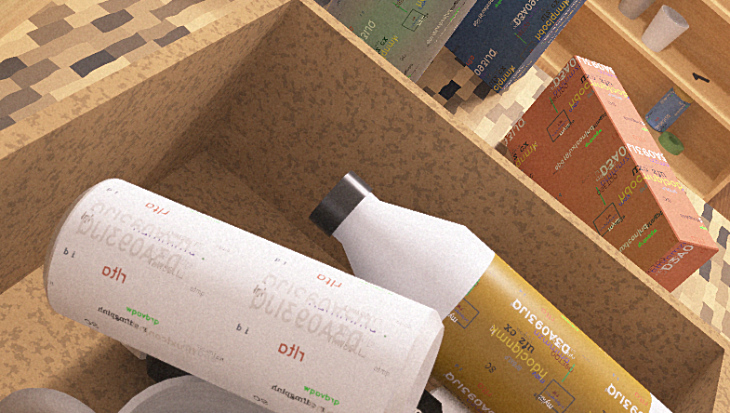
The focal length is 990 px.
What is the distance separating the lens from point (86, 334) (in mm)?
448

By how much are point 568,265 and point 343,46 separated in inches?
6.39

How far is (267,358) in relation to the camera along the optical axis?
31.8cm

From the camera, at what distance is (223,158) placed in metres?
0.574

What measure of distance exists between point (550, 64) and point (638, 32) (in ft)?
0.743

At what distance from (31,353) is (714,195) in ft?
7.626

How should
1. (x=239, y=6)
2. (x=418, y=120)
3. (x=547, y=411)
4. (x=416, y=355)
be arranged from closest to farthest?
(x=416, y=355) < (x=547, y=411) < (x=418, y=120) < (x=239, y=6)

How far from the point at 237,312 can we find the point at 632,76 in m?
2.448

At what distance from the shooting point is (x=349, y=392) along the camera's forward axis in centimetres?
31.1

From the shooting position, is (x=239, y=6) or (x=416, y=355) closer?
(x=416, y=355)

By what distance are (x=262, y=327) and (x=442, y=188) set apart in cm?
22.3

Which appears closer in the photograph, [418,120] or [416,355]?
[416,355]

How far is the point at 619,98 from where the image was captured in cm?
72.0

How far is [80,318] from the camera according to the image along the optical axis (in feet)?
1.126

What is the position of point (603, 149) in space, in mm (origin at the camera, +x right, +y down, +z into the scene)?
(167, -40, 688)

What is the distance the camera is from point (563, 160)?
2.366ft

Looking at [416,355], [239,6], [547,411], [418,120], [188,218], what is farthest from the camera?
[239,6]

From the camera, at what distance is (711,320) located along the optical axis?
764mm

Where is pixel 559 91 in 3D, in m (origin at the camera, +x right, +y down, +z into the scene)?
(0.145, -0.086, 0.738)

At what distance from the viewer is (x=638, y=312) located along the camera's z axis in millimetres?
507

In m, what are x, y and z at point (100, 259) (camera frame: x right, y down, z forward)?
(-0.089, 0.018, 0.330)

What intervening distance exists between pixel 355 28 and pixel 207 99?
0.232 metres

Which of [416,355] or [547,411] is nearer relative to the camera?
[416,355]
